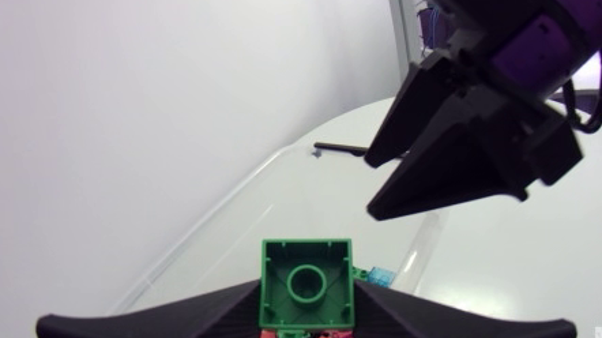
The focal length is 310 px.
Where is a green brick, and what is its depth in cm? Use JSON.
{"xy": [308, 303], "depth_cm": 10.1}
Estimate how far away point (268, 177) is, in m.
0.320
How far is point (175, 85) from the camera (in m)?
0.474
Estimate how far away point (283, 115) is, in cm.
72.0
